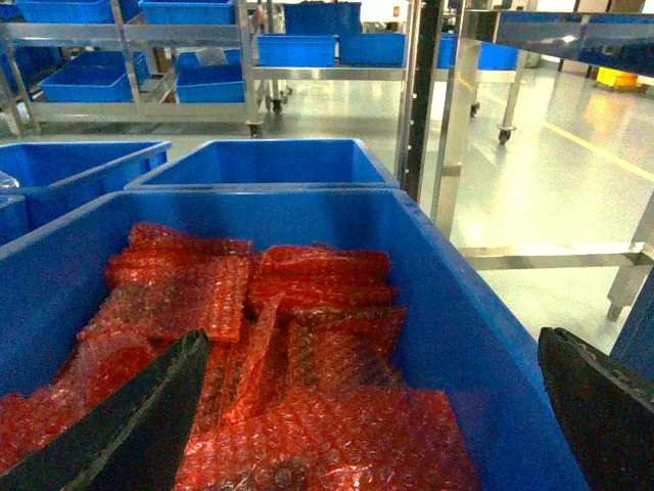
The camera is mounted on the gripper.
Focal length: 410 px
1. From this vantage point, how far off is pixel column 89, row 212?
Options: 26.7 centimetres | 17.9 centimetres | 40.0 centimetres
40.0 centimetres
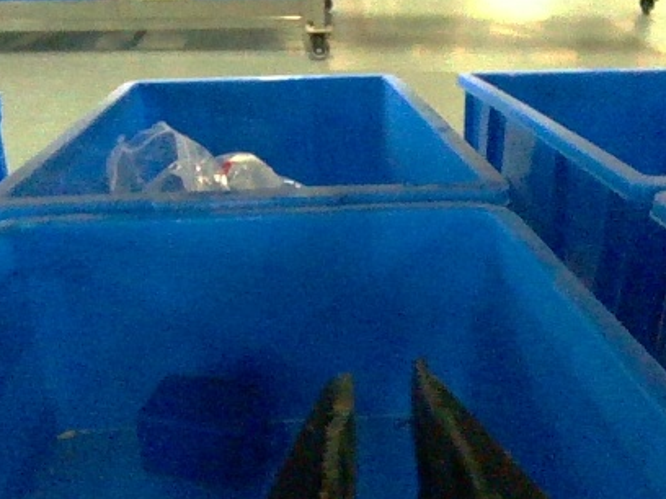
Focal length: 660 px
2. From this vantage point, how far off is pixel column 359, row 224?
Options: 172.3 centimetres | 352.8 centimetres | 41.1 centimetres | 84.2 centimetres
41.1 centimetres
